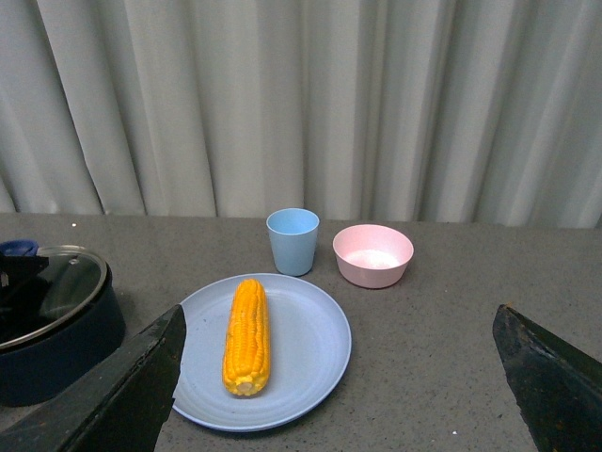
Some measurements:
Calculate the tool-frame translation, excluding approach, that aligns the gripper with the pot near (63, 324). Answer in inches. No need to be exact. left by 10, down by 8
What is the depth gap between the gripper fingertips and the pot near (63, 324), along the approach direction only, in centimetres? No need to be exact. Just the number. 20
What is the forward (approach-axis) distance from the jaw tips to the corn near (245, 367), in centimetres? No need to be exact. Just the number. 18
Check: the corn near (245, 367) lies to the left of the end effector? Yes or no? yes
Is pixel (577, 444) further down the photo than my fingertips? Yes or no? yes
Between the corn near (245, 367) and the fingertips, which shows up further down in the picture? the corn near (245, 367)
